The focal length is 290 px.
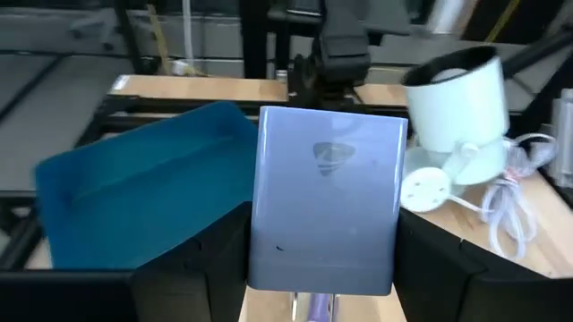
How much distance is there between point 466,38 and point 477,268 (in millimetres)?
3680

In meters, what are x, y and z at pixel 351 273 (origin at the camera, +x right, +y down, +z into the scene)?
(0.019, 0.034, 0.089)

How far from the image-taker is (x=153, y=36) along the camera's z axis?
7.695 feet

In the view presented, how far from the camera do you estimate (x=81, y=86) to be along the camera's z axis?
6.723ft

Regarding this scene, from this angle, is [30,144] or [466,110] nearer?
[466,110]

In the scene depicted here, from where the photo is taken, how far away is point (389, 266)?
89 millimetres

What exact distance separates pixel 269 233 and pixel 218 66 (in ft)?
7.604

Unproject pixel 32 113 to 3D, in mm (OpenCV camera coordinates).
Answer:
(-1612, -320, 1803)

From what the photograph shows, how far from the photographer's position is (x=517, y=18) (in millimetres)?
2738

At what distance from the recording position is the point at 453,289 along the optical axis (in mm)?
64

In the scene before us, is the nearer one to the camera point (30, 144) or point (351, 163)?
point (351, 163)

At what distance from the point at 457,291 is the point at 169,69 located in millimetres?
2440

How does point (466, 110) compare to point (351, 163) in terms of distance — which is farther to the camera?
point (466, 110)

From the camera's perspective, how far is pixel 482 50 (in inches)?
13.75

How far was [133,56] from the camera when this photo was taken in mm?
1932

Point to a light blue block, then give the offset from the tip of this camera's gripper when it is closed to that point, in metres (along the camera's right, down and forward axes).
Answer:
(324, 210), offset (0.001, -0.005, -0.021)

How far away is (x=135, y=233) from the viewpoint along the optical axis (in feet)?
1.147

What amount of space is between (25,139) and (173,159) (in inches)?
70.72
